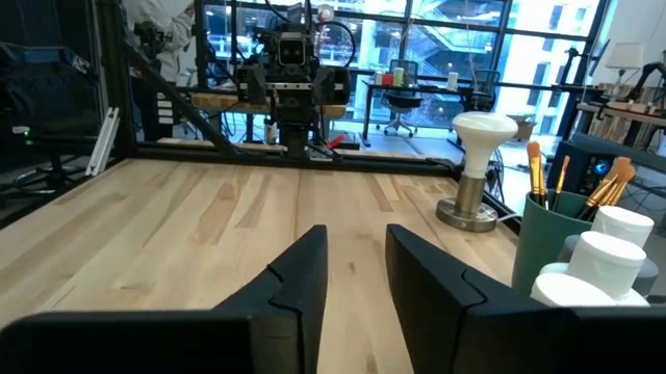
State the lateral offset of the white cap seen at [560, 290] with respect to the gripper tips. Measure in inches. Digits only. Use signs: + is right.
4.3
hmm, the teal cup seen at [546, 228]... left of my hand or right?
right
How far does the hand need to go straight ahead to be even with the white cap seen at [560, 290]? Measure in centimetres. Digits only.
4.9
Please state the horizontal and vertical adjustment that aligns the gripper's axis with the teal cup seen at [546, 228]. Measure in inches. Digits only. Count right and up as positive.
7.6, -3.7
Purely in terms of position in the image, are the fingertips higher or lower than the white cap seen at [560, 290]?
higher
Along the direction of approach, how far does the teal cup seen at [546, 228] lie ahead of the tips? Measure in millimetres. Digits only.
190
